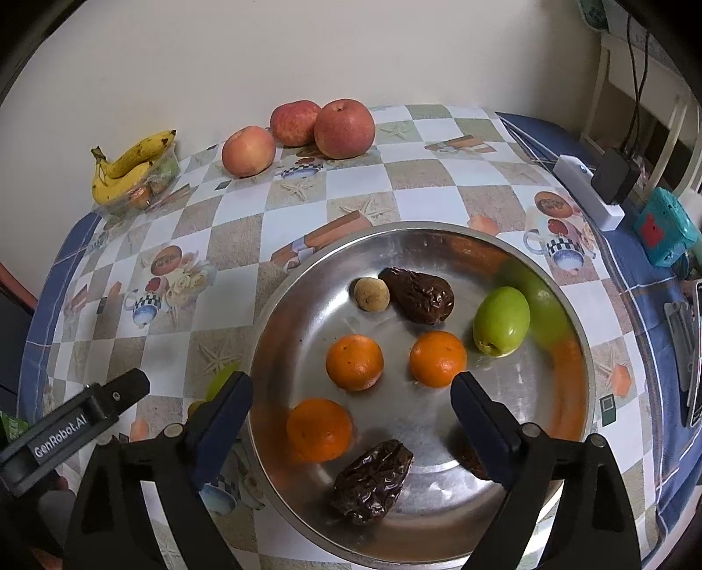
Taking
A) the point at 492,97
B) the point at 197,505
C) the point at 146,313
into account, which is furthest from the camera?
the point at 492,97

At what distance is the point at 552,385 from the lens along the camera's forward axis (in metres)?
0.141

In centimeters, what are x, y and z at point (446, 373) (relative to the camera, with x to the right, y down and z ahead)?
(5.5, 4.1, 14.2)

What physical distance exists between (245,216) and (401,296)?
184mm

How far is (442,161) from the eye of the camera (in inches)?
10.27

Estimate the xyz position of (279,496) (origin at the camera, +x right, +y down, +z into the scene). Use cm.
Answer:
(-3.8, 10.5, 11.4)

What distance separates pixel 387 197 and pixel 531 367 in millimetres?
191

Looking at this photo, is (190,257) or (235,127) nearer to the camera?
(190,257)

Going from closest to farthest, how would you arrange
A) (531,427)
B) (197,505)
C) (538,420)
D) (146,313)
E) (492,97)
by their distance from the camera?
(197,505) < (531,427) < (538,420) < (146,313) < (492,97)

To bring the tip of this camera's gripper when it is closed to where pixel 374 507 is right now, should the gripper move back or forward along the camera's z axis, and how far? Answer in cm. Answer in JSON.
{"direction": "back", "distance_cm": 2.2}

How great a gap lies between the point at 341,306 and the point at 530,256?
0.561ft

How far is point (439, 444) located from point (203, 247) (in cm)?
27.8

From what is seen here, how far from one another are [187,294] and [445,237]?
236mm

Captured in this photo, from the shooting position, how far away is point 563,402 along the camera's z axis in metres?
0.128

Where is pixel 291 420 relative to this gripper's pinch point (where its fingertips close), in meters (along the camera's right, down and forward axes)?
(-0.034, 0.031, 0.011)

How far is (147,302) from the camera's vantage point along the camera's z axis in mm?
233

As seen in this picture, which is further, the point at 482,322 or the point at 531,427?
the point at 482,322

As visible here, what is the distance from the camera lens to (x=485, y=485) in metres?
0.125

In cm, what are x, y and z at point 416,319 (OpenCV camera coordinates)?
(4.4, 1.2, 17.4)

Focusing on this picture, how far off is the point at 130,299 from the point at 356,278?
0.265m

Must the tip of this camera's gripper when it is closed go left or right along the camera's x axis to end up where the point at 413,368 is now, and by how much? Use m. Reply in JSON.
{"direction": "right", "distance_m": 0.037}

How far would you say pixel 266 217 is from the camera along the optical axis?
250mm

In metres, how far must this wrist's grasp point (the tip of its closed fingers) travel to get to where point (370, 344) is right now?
0.032

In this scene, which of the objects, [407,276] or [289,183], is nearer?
[407,276]

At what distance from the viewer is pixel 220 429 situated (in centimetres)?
7.7

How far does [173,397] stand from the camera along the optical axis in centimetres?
18.0

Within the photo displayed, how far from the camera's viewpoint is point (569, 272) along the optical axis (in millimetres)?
184
